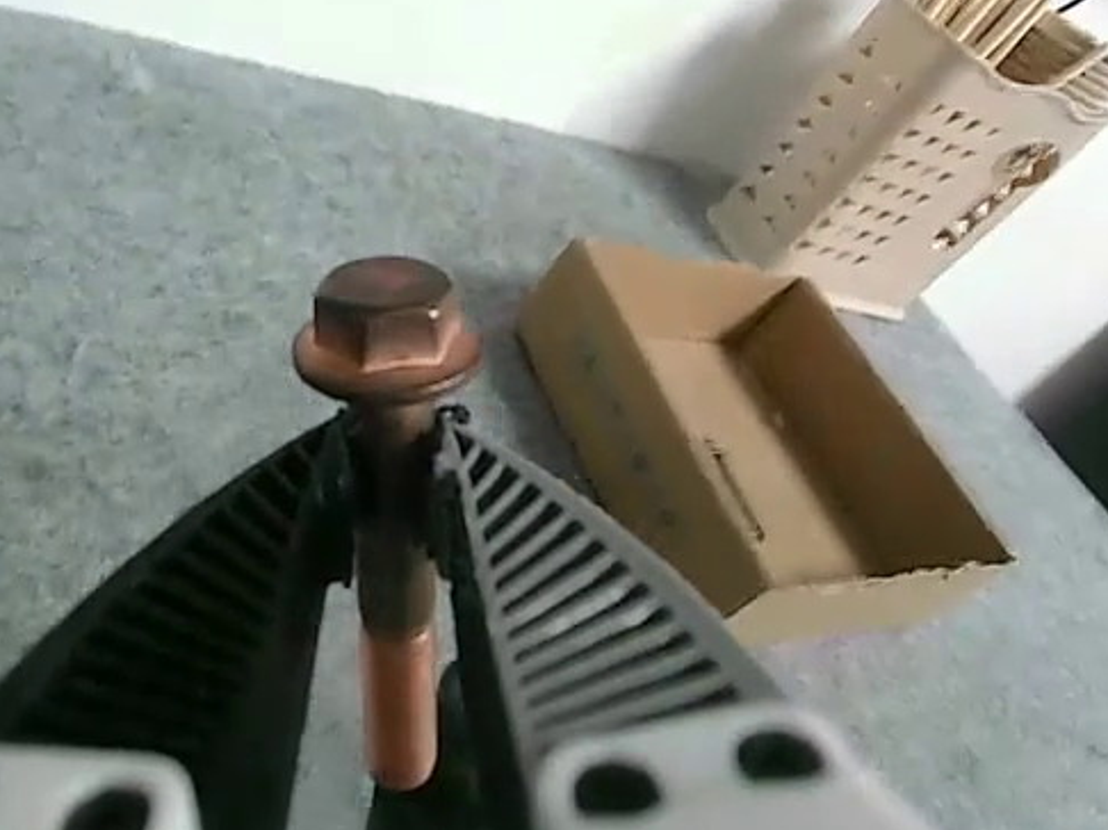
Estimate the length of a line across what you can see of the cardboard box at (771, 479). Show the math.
Real size ≈ 17.9 cm
Endpoints: (597, 242), (879, 626)
Size in the image = √((879 − 597)² + (626 − 242)²) = 476 px
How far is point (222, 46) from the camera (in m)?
0.472
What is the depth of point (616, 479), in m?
0.371
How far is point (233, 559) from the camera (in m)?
0.102
